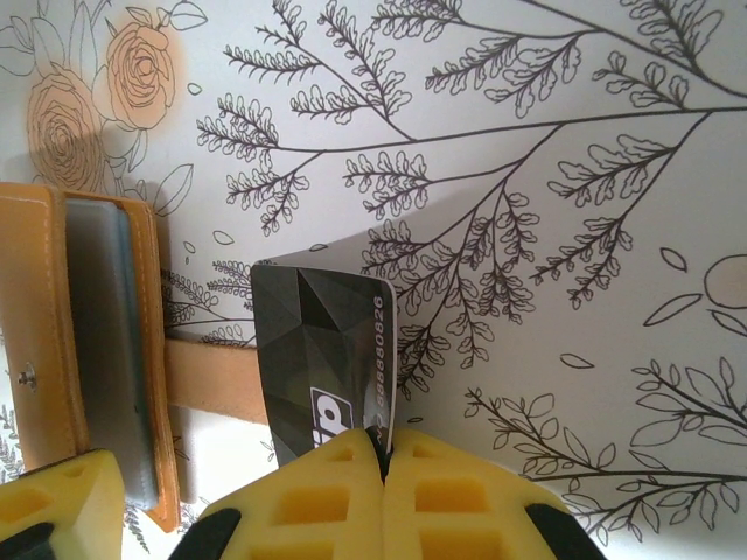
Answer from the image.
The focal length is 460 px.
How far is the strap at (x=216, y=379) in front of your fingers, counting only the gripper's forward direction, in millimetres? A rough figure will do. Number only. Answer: 34
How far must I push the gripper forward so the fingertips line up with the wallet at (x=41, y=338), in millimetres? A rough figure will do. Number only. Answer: 31
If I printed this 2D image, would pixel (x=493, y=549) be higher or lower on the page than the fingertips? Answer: lower
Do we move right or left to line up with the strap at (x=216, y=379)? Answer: left
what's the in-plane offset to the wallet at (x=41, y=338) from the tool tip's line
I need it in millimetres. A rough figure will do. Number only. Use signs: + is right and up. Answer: [-88, 8]
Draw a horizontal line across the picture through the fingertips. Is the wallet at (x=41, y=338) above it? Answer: yes
